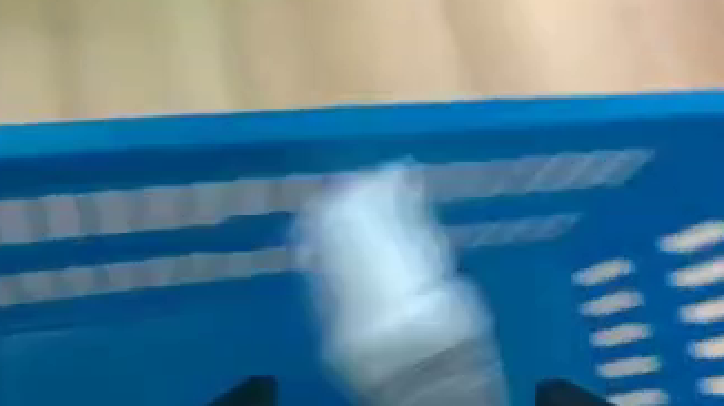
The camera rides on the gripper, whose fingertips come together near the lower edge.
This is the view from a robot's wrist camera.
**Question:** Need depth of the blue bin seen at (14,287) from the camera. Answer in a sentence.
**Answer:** That's 12.4 centimeters.

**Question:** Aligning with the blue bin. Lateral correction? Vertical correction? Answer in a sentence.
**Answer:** Move 6.9 centimeters to the left and 1.1 centimeters up.

